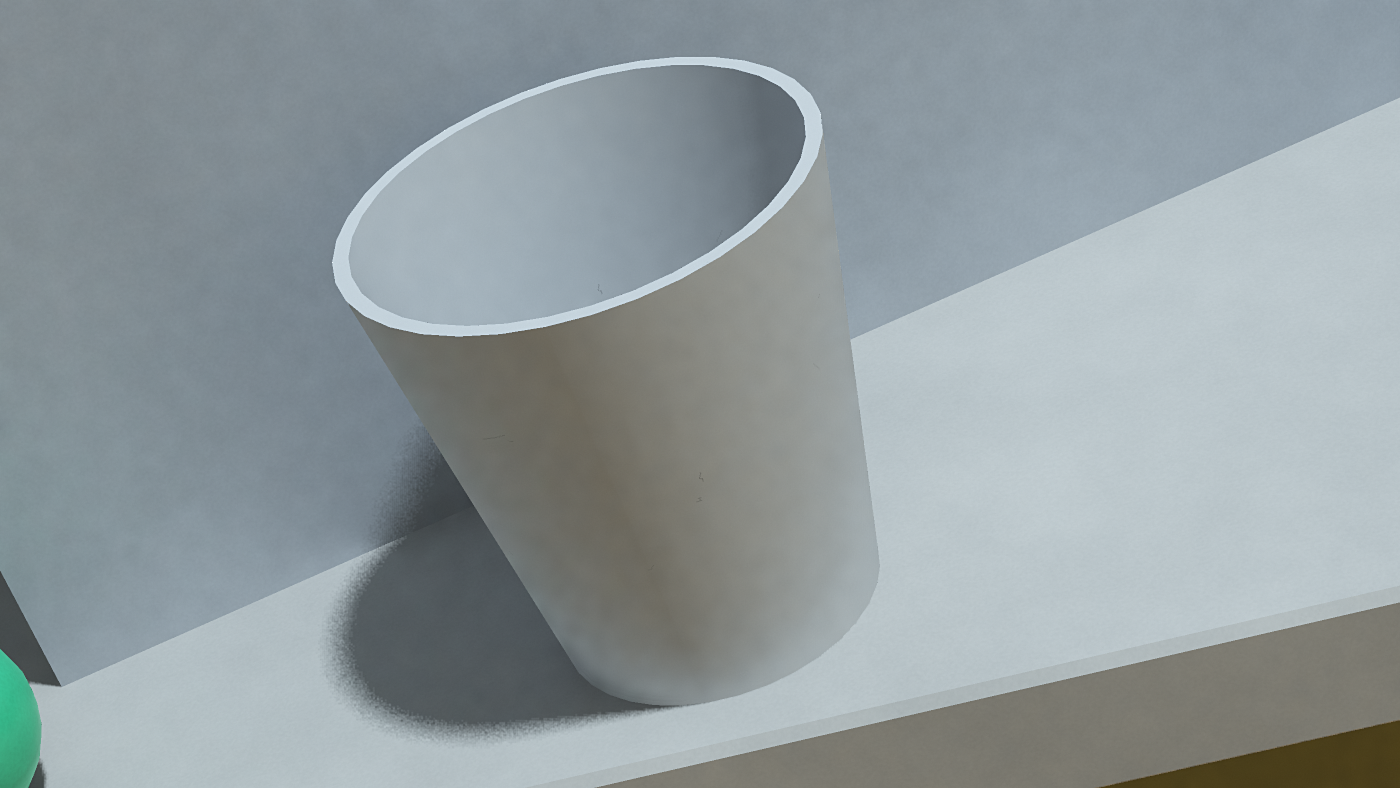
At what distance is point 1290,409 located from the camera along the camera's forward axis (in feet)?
1.778

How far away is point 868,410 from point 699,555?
0.320 ft

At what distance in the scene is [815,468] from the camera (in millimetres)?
500

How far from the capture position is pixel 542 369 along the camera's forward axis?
1.529ft

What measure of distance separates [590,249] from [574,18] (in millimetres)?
47

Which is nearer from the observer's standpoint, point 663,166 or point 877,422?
point 663,166

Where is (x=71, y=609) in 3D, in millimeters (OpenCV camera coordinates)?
(-128, 44, 577)

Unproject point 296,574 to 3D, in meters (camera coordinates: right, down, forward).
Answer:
(-0.084, 0.038, 0.590)

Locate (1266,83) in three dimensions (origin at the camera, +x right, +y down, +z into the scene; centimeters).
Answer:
(12.2, -6.7, 61.2)

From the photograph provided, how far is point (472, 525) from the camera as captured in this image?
1.936 ft

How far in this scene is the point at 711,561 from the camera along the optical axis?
1.630 ft

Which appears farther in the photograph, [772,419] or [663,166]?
[663,166]

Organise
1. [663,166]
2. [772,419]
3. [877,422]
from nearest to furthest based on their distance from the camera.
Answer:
[772,419] < [663,166] < [877,422]

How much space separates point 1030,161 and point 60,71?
20.4 cm

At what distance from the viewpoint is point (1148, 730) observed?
0.506 m

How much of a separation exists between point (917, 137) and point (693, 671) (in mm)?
137

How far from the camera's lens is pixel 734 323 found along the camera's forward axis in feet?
1.543

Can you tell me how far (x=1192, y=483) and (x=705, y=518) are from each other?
3.96 inches

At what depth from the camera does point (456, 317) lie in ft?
1.742

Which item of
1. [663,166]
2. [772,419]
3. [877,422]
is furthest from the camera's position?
[877,422]

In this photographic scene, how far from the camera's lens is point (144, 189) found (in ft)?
1.777

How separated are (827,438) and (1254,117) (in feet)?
0.541

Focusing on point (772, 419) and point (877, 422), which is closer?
point (772, 419)
